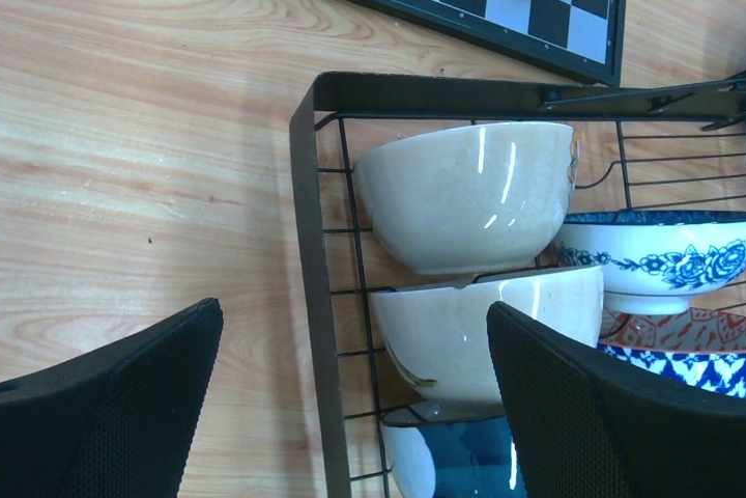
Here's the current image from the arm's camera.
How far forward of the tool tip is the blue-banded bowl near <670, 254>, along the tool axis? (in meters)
roughly 0.065 m

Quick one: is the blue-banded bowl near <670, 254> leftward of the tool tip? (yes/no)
no

